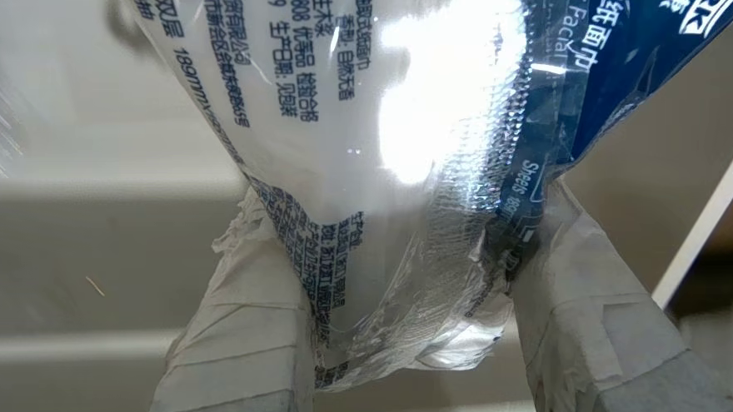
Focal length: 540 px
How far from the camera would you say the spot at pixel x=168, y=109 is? 40.0cm
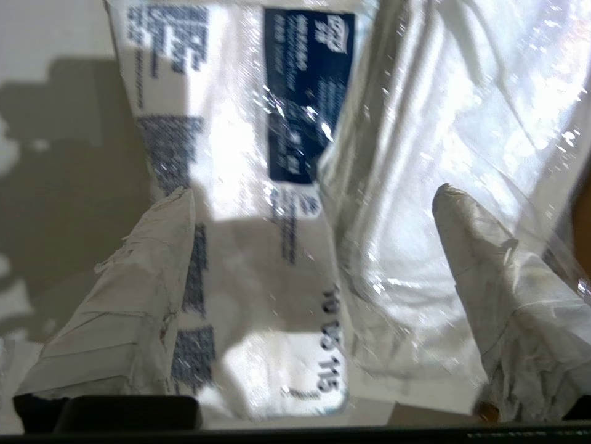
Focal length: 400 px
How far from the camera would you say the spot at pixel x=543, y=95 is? 25.3cm
